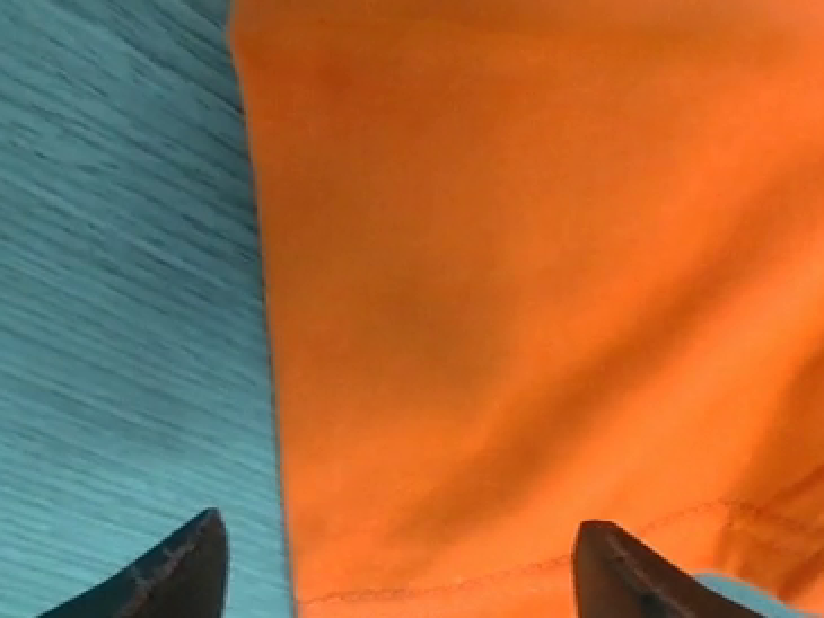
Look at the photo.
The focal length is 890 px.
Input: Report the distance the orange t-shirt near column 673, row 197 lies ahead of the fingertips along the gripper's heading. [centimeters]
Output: Around 5.2 cm forward.
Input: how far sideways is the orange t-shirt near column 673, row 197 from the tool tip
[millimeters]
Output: Probably 48 mm to the right.
